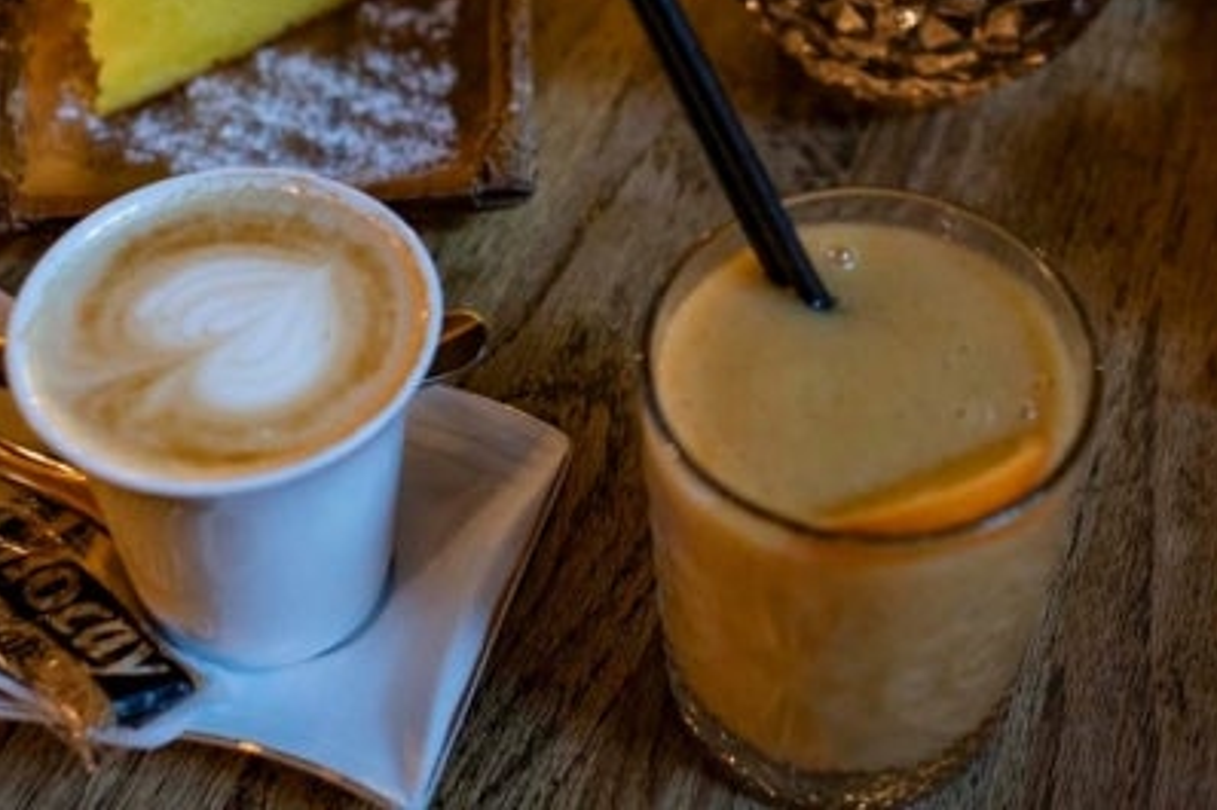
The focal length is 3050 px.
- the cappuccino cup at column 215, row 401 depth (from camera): 0.568 m
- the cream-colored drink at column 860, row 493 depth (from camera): 0.552 m
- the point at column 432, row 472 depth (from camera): 0.629 m
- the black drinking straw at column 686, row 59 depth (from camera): 0.618 m
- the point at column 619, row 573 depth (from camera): 0.628 m
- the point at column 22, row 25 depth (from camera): 0.732 m
